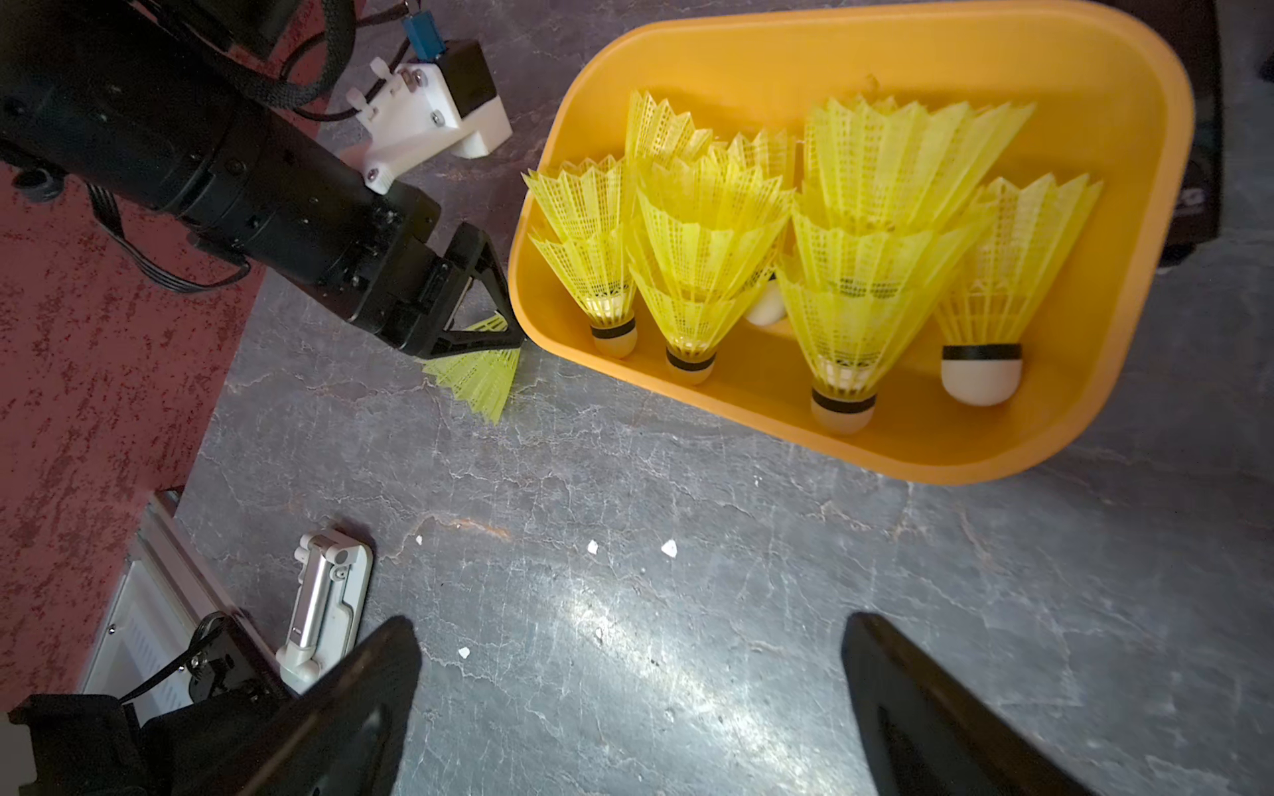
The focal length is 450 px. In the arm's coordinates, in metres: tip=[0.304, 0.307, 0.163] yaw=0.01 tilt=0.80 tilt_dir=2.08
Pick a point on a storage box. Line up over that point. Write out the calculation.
Storage box: at (897, 469)
Where the gripper would land: (761, 559)
Offset right in the picture ~ 0.059 m
Offset up in the picture ~ 0.037 m
Picture right, in the arm's axes = (cos(yaw), sin(yaw)) = (cos(0.01), sin(0.01)) = (1.000, 0.010)
Picture up, in the arm's axes = (-sin(yaw), cos(yaw)) = (-0.010, 1.000)
Move = offset right * picture right + offset up * picture up = 0.059 * (1.000, 0.010) + 0.037 * (-0.010, 1.000) = (0.059, 0.038) m
Target = tip + move = (0.304, 0.307) + (0.059, 0.038) = (0.363, 0.345) m
Distance to move = sqrt(0.059**2 + 0.038**2) = 0.070 m
Already lined up (within 0.02 m)? 0.070 >= 0.02, so no
